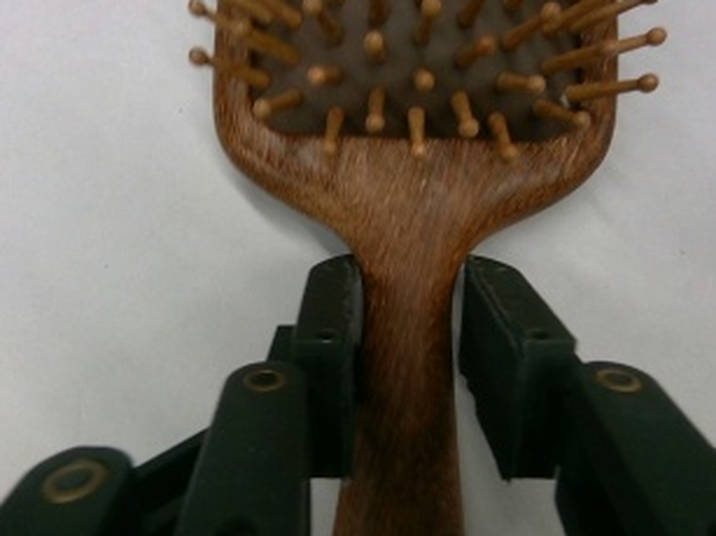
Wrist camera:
Relative to the camera, the spot at pixel (234,294) sits at a depth of 112 millimetres.
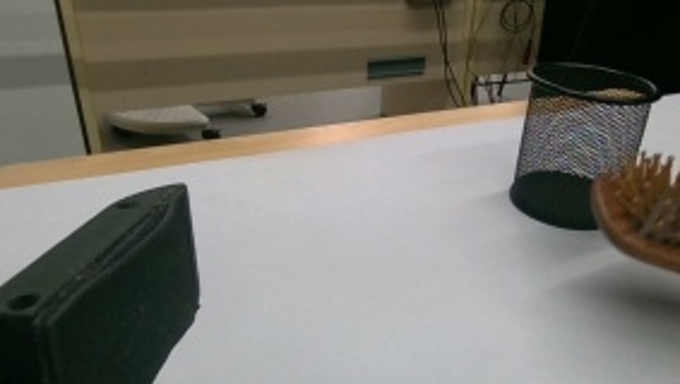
Relative to the camera, the spot at pixel (479,320) sits at a depth of 274 millimetres.
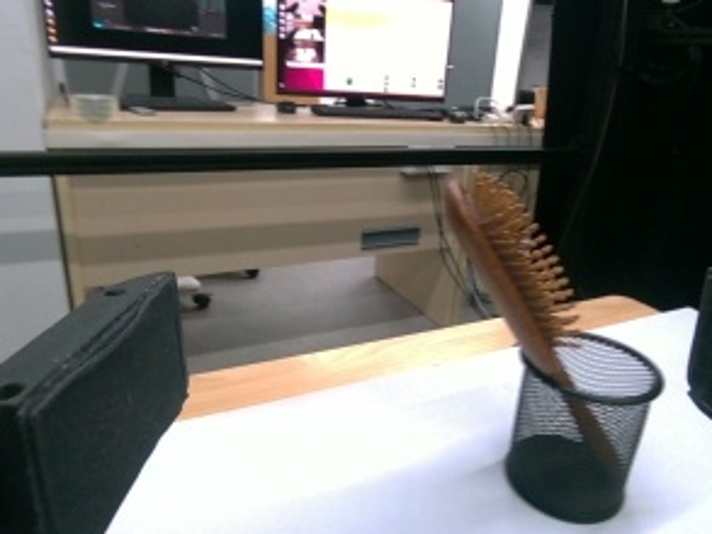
Relative to the camera, the spot at pixel (329,484) sits at a depth of 366 millimetres.
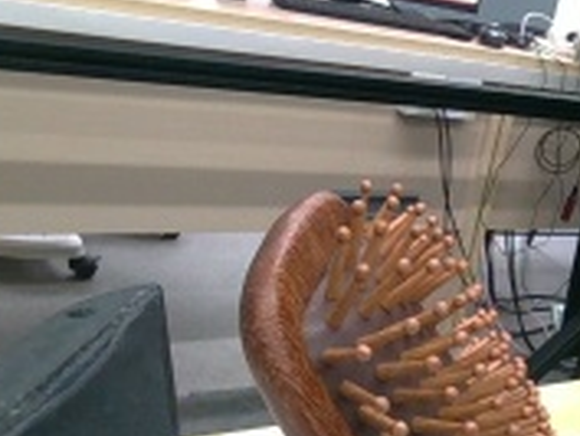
Relative to the camera, the spot at pixel (237,11) sits at a depth of 1347 millimetres.
